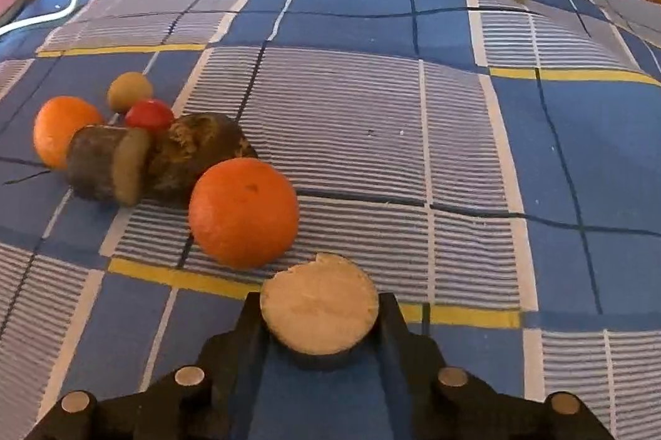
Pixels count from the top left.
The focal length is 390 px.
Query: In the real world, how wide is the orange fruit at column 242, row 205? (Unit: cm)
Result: 3.6 cm, roughly.
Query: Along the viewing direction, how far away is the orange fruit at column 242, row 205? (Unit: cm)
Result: 11.9 cm or so.
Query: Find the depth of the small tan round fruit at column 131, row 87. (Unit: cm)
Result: I'd estimate 17.9 cm.
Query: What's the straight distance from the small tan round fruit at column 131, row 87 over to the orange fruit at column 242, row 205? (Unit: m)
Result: They're about 0.114 m apart.
